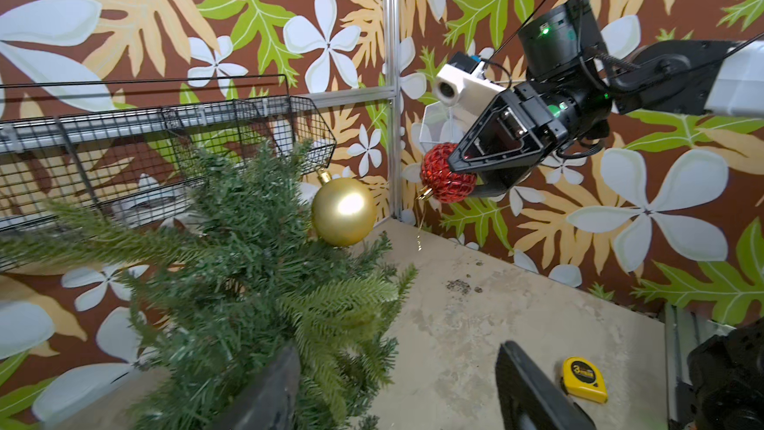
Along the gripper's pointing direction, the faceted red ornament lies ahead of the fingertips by 18.7 cm.
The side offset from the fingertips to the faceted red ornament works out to 3.8 cm right.
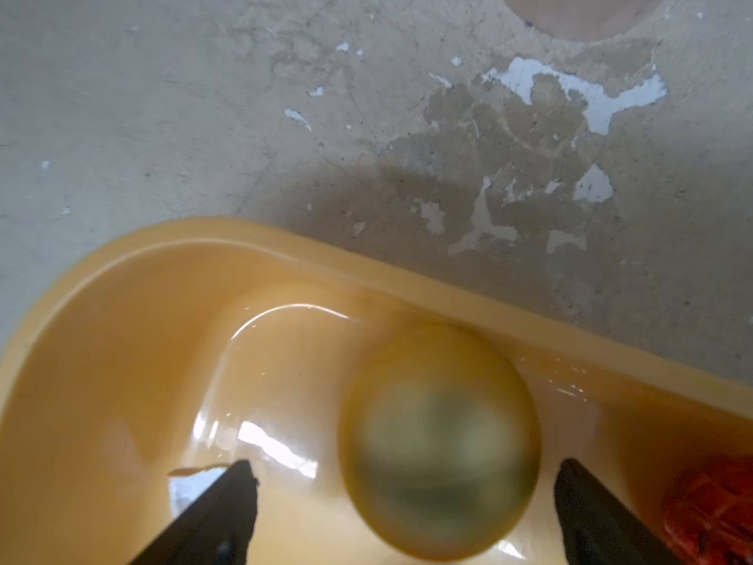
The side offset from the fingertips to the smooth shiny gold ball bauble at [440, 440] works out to 0.8 cm right.
